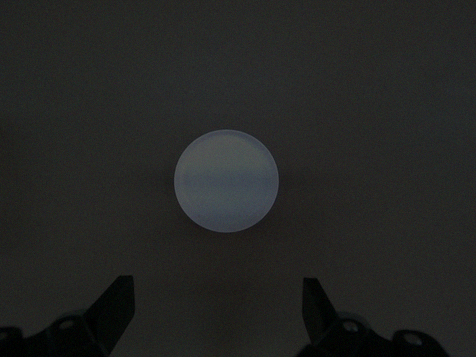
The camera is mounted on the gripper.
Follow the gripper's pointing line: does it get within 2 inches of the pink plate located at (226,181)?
yes
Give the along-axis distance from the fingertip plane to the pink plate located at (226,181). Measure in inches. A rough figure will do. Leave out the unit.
14
